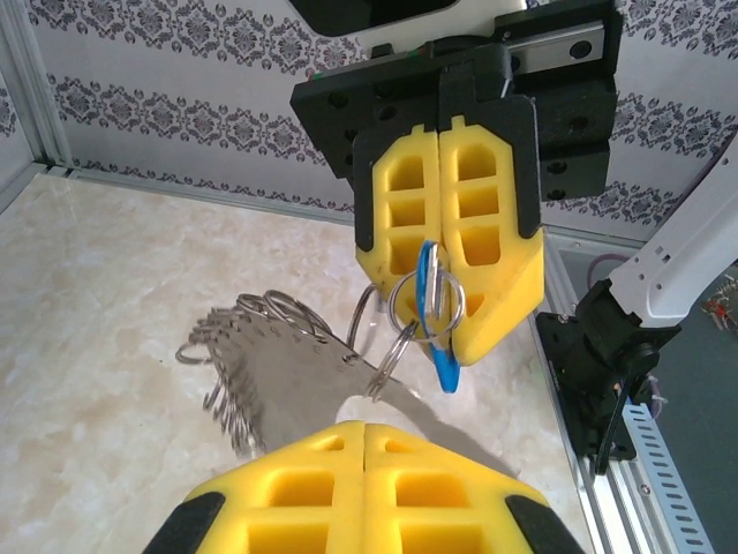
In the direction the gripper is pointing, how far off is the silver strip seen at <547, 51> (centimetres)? about 8.4 cm
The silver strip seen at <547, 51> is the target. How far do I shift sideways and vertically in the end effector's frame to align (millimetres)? 55 mm right and 75 mm up
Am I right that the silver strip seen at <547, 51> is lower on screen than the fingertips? no
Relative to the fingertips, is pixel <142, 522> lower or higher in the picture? lower
